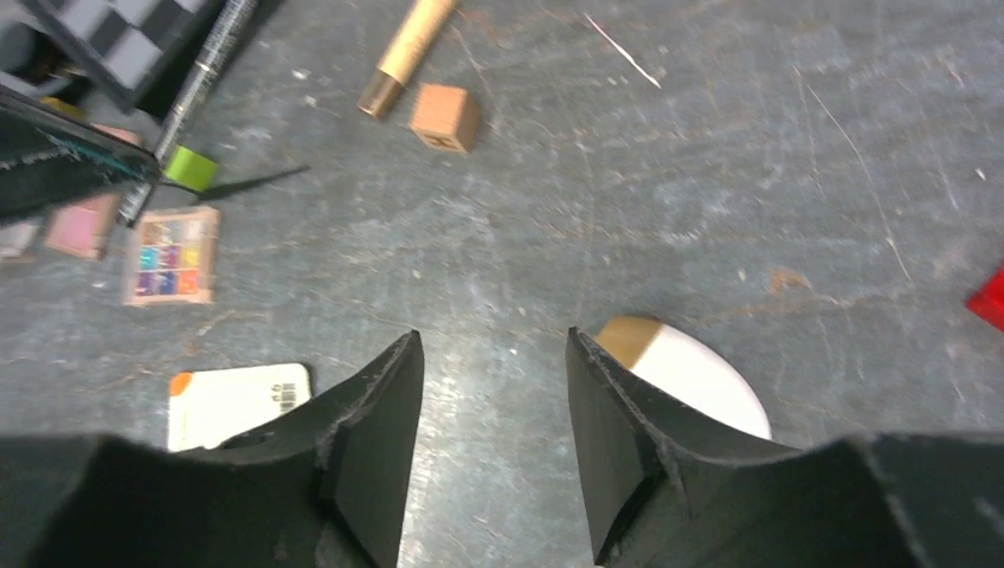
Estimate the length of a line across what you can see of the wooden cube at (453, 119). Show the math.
Physical size: about 4.0 cm
Edges: (414, 109), (477, 126)
Size in pixels = sqrt((477 - 414)^2 + (126 - 109)^2) = 65 px
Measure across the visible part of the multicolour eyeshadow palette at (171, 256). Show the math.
Physical size: about 6.9 cm
Edges: (167, 302), (176, 209)
Size in pixels = sqrt((176 - 167)^2 + (302 - 209)^2) = 93 px
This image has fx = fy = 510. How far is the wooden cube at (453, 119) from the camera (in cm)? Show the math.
Depth = focal length * physical size / size in pixels = 510 * 4.0 / 65 = 31.4 cm
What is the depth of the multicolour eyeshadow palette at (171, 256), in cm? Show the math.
Depth = focal length * physical size / size in pixels = 510 * 6.9 / 93 = 37.8 cm
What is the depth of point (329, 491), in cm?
7.0
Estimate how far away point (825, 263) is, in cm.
26.7
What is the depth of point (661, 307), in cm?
28.5
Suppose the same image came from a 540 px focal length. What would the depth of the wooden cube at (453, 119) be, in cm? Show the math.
Depth = focal length * physical size / size in pixels = 540 * 4.0 / 65 = 33.2 cm
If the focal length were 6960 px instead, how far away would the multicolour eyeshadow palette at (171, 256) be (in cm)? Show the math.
Depth = focal length * physical size / size in pixels = 6960 * 6.9 / 93 = 516.4 cm
